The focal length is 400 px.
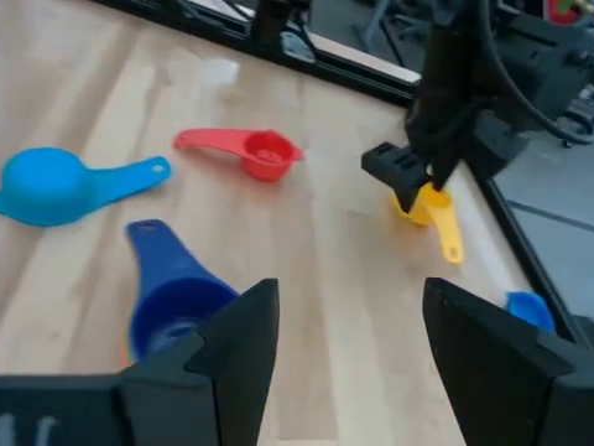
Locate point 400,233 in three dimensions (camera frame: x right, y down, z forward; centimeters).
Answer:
(12.1, 1.2, 46.6)

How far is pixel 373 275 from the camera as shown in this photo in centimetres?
40.5

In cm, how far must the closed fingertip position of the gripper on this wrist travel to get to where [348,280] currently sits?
28.5

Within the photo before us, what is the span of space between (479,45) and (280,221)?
0.235 meters

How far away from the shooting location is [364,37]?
323.9cm

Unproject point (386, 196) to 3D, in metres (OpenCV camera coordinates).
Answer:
(0.113, -0.033, 0.504)

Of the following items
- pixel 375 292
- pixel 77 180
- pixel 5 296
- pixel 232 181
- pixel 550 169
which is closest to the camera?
pixel 5 296

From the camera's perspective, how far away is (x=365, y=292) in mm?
386

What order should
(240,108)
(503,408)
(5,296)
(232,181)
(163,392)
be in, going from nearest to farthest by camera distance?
(163,392) → (503,408) → (5,296) → (232,181) → (240,108)

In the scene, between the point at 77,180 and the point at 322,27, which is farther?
the point at 322,27

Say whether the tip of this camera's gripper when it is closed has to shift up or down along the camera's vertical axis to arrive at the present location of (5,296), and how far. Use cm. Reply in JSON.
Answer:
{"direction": "down", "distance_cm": 2.9}

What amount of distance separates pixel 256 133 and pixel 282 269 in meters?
0.161

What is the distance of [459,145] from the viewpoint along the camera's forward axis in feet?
1.235

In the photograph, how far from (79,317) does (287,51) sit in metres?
0.504

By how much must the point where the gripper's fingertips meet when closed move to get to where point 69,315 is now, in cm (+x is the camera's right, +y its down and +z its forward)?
(-16.8, 4.3, 16.8)

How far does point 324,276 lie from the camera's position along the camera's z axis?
1.248ft

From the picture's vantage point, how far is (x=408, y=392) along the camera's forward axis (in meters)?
0.329

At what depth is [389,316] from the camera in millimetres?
376

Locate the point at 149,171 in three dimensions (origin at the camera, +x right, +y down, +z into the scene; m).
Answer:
(-0.135, -0.047, 0.373)

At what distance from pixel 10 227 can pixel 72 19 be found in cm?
33.8

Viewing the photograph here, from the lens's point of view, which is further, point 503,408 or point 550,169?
point 550,169

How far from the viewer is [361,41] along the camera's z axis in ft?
10.438

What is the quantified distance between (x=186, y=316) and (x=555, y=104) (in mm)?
314

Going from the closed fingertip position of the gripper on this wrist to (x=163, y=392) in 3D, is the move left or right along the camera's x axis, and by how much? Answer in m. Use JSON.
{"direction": "left", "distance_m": 0.029}

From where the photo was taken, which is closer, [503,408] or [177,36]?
[503,408]

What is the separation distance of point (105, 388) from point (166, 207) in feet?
1.146

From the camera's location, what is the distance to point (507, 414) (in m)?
0.067
